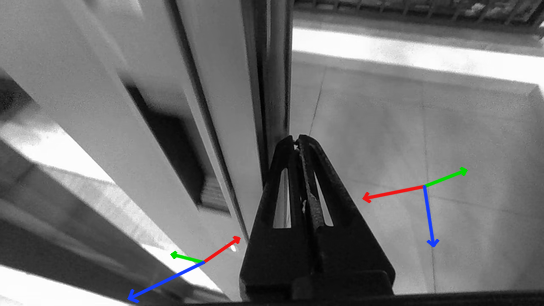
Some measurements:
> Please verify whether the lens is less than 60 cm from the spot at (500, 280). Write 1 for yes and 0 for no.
0
